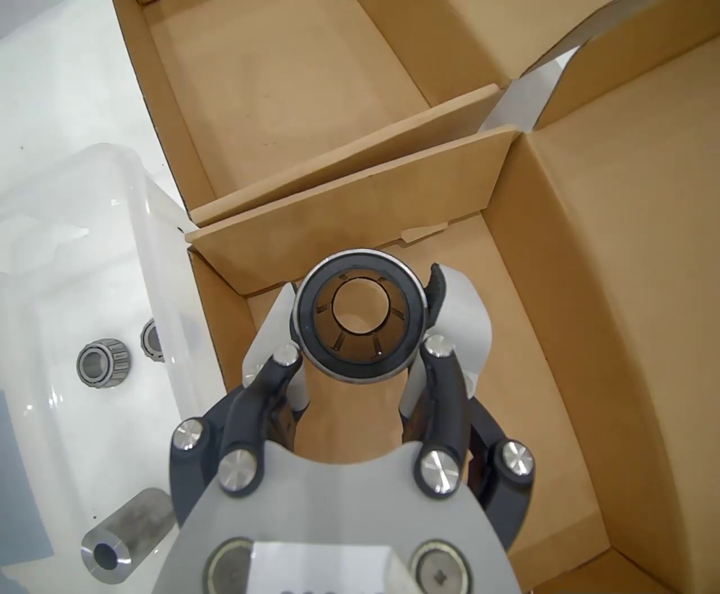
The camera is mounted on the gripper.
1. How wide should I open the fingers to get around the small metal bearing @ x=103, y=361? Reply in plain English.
To fit around the small metal bearing @ x=103, y=361, the fingers should spread 0.040m.
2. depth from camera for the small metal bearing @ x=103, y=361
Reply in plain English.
The small metal bearing @ x=103, y=361 has a depth from the camera of 0.197m.
